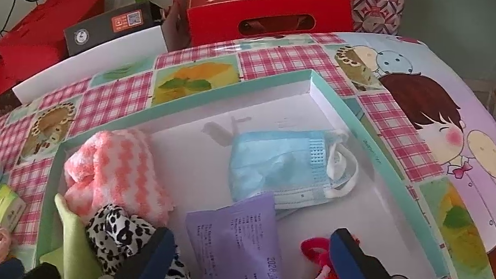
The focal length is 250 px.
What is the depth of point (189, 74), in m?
0.31
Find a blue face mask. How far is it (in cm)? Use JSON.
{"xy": [277, 168], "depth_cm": 17.7}
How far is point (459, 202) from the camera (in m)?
0.16
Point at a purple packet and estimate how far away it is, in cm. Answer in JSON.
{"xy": [240, 274], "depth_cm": 14.2}
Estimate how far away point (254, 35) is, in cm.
42.8
